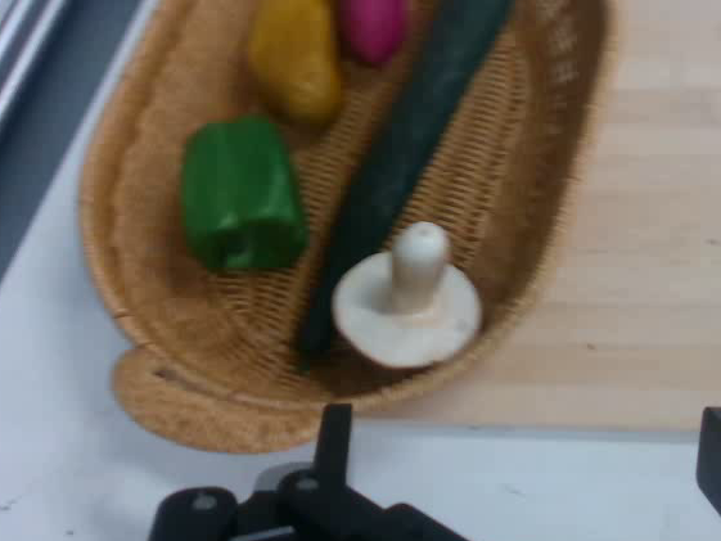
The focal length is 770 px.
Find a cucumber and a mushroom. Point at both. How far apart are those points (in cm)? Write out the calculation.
Cucumber: at (411, 139), depth ≈ 42.6 cm
Mushroom: at (408, 314), depth ≈ 40.4 cm
Difference in the image plane ≈ 9.5 cm
Depth difference = 42.6 - 40.4 = 2.2 cm
Straight-line distance = sqrt(difference in the image plane^2 + depth difference^2) = sqrt(9.5^2 + 2.2^2) = 9.8 cm
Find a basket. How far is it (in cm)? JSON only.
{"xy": [201, 405], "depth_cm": 39.9}
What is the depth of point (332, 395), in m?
0.426
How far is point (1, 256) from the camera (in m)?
0.614
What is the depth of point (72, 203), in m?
0.537
